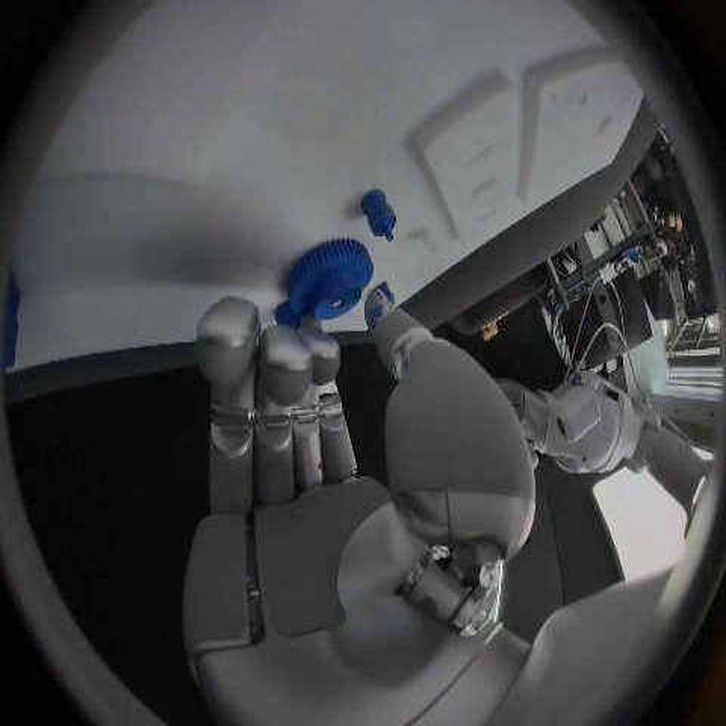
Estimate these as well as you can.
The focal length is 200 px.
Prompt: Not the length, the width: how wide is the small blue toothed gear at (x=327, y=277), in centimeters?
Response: 5.7 cm

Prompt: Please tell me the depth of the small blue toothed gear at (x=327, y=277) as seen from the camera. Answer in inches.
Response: 4.7 in

